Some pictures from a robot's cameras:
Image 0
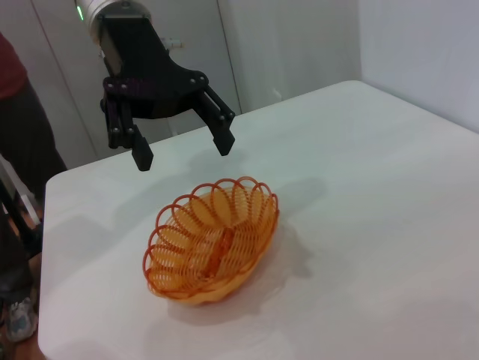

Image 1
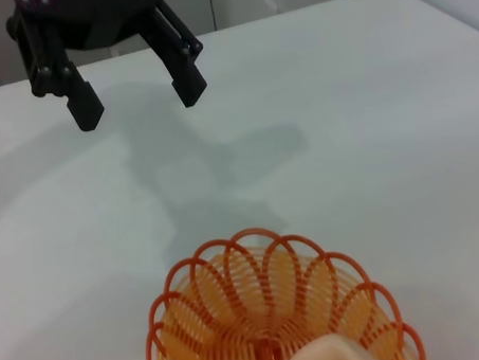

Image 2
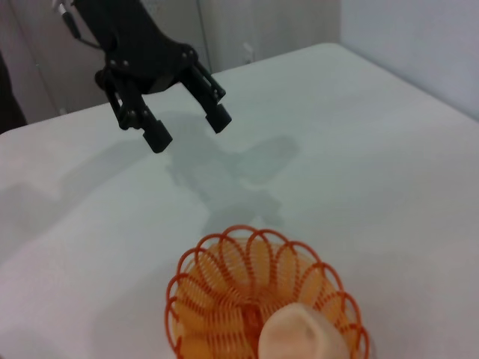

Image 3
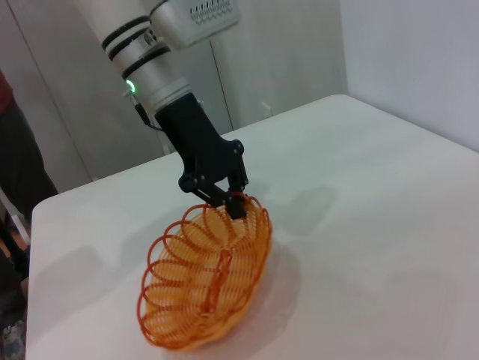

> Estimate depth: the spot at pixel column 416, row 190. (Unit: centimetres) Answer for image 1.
50.7 centimetres.
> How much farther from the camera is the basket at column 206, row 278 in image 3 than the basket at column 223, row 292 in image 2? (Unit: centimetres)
10.2 centimetres.
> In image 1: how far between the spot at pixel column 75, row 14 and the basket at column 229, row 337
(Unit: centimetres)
19.3 centimetres.
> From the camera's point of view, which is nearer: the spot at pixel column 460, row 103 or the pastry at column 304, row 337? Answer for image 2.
The pastry at column 304, row 337.
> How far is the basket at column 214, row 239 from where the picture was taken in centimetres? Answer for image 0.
51.6 centimetres.
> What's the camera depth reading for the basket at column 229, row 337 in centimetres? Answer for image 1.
35.6 centimetres.
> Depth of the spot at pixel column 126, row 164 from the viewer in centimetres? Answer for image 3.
201.5 centimetres.
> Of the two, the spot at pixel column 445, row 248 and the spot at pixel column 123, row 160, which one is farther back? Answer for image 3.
The spot at pixel column 123, row 160.
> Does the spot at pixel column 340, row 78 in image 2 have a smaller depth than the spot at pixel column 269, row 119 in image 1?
No.
